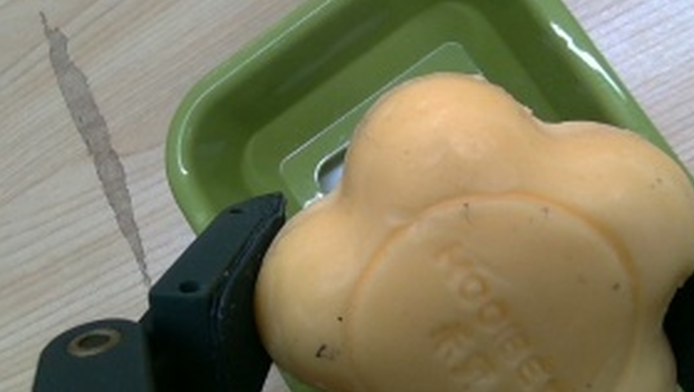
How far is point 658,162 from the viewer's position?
6.7 centimetres

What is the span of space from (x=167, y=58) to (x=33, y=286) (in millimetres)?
82

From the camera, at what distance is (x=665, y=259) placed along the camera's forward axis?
0.066 meters

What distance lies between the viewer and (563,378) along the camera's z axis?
67mm

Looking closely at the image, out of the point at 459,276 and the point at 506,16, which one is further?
the point at 506,16

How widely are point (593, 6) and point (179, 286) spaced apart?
12.7 centimetres

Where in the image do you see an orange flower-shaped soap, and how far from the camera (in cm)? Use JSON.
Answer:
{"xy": [479, 298], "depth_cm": 6.5}

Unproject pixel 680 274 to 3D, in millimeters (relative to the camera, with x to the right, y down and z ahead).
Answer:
(45, 11, 68)

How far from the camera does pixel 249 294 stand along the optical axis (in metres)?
0.081

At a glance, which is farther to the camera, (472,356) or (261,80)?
(261,80)

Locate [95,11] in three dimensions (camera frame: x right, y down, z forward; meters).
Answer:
(-0.077, -0.057, 0.179)

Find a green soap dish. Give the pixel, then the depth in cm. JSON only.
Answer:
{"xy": [286, 112], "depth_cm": 14.1}

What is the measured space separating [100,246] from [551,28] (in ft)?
0.464

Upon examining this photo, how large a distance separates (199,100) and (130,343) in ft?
0.221

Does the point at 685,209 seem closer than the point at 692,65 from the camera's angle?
Yes

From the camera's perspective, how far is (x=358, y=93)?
0.141 m

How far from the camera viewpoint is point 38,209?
17.8 cm

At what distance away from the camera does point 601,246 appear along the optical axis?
63mm

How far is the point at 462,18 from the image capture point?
132mm
